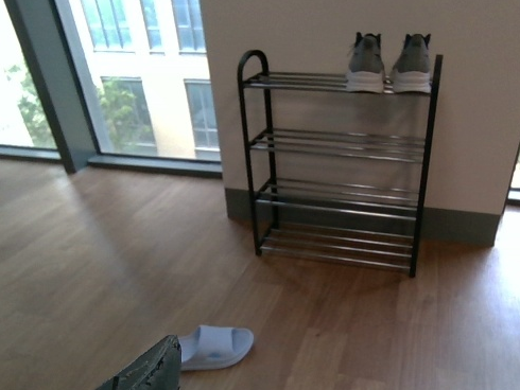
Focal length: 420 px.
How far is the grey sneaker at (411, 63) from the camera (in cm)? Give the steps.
True size: about 7.6 cm
Edges: (395, 63), (429, 63)
Size in the image = 429 - 395 = 34 px
Depth = focal length * true size / size in the image = 420 * 7.6 / 34 = 93.9 cm
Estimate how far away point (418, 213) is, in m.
1.13
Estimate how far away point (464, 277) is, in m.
1.13
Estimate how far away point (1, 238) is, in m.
1.29
